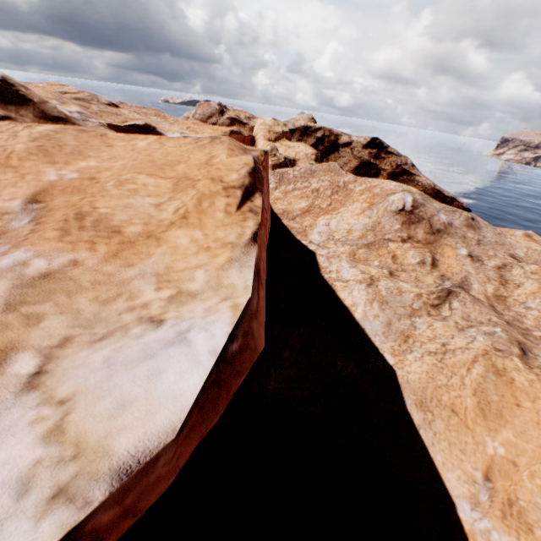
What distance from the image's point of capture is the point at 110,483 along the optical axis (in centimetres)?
204

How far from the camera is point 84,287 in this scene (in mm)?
3809

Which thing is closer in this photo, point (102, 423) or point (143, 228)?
point (102, 423)

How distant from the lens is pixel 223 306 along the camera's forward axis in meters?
3.61

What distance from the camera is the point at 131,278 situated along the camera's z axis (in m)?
4.05

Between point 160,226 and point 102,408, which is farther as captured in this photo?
point 160,226

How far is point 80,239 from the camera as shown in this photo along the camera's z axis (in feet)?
14.7

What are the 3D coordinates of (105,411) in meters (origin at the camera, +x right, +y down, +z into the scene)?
(-1.46, 1.25, 2.40)

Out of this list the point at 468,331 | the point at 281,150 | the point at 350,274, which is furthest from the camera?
the point at 281,150

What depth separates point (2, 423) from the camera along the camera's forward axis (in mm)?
2318

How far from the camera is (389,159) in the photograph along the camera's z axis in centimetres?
4753

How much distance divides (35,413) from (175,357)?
1.21 m

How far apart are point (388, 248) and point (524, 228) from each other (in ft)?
147

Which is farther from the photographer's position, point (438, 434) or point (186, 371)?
point (438, 434)

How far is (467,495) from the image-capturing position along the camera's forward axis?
8945mm

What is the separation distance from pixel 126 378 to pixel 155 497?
1076 millimetres

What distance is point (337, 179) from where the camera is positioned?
24.8 m

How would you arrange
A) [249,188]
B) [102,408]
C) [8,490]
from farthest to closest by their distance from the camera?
[249,188], [102,408], [8,490]

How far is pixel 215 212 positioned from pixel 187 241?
101 centimetres

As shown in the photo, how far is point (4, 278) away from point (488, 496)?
545 inches

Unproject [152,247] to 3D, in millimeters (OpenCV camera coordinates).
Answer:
(-1987, -392, 4559)

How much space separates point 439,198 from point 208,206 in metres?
52.3

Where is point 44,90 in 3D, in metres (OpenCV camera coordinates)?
(-21.26, -16.97, 25.44)
